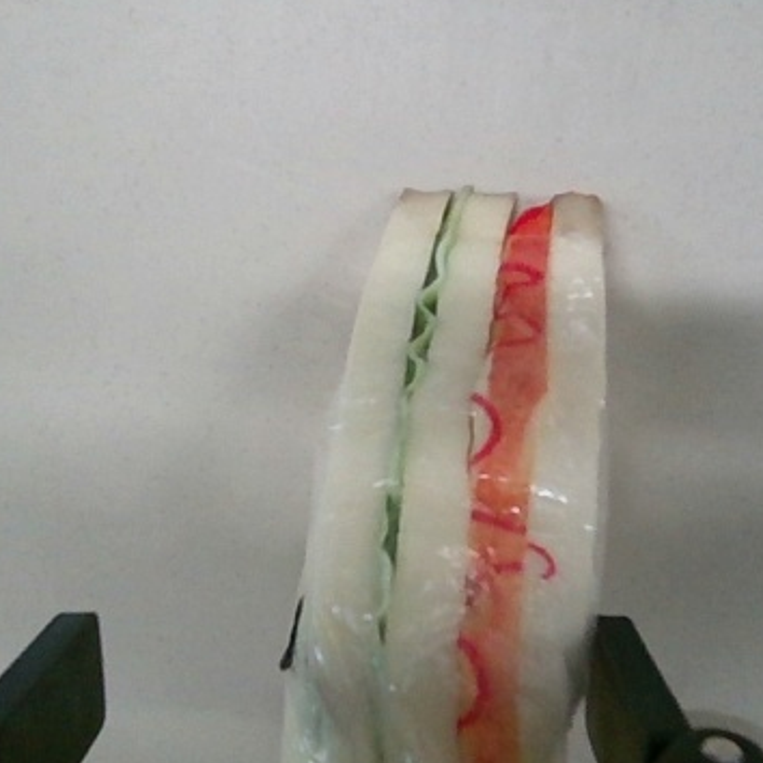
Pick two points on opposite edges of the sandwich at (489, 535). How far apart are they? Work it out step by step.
Actual size ≈ 4.8 cm
Opposite edges: (312, 512), (600, 551)
Apparent size = √((600 - 312)² + (551 - 512)²) = 291 px
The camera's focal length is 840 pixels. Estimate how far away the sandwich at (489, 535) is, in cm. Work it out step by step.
Distance = focal length × actual size / apparent size = 840 × 4.8 / 291 = 13.9 cm
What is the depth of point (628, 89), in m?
0.185
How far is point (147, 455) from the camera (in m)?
0.219
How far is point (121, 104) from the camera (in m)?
0.199
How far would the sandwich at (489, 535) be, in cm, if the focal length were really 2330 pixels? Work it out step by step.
Distance = focal length × actual size / apparent size = 2330 × 4.8 / 291 = 38.4 cm
